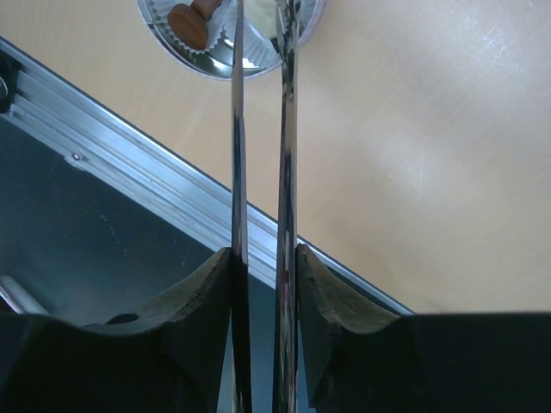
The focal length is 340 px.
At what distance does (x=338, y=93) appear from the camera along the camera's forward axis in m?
0.307

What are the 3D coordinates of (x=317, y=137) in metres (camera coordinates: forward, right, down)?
(0.333, 0.039, -0.070)

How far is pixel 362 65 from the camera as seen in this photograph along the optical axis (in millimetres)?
291

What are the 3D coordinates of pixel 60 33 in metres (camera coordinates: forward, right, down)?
(0.329, -0.212, -0.172)

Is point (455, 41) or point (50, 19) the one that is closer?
point (455, 41)

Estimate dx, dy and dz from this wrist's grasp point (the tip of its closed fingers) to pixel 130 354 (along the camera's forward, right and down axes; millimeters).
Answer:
(-103, -15, 1)

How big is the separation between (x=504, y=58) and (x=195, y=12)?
24.9 cm

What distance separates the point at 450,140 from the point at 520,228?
12.3 cm

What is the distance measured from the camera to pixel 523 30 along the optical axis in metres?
0.255

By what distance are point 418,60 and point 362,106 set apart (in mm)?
57

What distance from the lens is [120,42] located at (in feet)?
1.056

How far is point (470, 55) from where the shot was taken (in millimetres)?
270

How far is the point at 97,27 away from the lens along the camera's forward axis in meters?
0.318

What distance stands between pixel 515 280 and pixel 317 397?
1.291ft

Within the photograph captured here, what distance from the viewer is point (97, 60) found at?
1.102 ft

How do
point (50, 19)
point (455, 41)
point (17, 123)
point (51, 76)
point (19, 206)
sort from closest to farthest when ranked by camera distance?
point (455, 41) → point (50, 19) → point (51, 76) → point (17, 123) → point (19, 206)

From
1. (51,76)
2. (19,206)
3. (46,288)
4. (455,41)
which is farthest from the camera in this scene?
(46,288)

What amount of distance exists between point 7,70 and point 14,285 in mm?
370

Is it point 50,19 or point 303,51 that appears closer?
point 303,51

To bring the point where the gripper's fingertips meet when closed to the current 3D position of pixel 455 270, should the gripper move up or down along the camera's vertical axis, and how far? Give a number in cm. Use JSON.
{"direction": "down", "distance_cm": 5.1}

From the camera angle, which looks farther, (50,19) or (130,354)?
(50,19)

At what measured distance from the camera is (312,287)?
95mm

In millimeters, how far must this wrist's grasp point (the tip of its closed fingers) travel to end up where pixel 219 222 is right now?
269

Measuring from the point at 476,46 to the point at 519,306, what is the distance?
11.75 inches

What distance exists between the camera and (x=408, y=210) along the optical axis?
0.355 meters

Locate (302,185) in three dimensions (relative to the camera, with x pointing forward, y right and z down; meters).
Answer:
(0.365, 0.027, -0.025)

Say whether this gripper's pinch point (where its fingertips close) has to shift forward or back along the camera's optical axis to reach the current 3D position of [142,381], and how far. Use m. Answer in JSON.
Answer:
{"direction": "back", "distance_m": 0.094}
